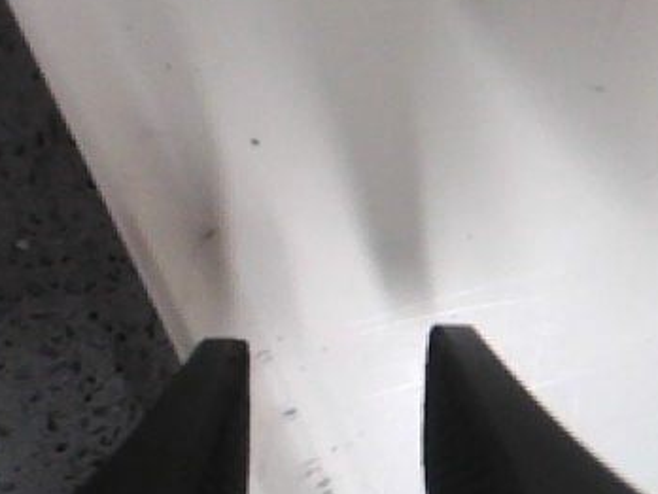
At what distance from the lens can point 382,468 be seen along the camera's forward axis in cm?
15.2

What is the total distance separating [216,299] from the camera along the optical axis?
144mm

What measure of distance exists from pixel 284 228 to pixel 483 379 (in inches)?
1.88

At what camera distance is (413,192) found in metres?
0.139

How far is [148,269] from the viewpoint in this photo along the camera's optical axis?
0.472ft

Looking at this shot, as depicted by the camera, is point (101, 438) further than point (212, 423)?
Yes

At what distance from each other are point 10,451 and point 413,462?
0.212 ft

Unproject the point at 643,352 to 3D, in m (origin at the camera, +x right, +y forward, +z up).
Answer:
(0.048, 0.144, -0.016)

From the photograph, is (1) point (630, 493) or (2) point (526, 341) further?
(2) point (526, 341)

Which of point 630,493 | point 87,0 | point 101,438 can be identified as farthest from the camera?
point 101,438

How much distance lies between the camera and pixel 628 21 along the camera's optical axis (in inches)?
5.07

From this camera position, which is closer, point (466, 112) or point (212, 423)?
point (212, 423)

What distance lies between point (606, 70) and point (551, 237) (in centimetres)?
2.6

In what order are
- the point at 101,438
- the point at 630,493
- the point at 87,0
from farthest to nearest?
the point at 101,438 > the point at 87,0 > the point at 630,493

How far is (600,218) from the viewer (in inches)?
5.43

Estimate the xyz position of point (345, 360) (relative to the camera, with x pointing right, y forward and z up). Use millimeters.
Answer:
(2, 147, -17)

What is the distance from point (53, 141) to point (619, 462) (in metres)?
0.100

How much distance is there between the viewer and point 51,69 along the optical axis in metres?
0.134

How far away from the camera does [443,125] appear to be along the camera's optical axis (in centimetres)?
13.5

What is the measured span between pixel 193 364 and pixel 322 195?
42 millimetres

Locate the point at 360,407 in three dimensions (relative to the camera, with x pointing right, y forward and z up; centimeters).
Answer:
(0.5, 14.9, -2.5)

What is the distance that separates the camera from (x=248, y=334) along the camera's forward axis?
0.146 m

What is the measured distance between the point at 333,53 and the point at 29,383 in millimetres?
71
